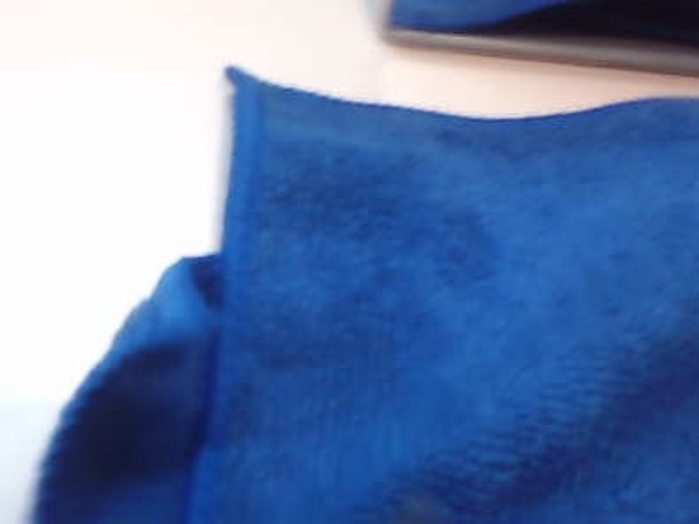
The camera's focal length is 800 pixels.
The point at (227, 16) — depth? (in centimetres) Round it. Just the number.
16
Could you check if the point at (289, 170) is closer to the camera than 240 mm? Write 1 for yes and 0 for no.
1
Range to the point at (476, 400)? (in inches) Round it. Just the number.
5
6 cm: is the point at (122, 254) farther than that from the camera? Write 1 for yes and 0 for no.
1
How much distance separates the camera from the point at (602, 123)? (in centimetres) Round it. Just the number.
16
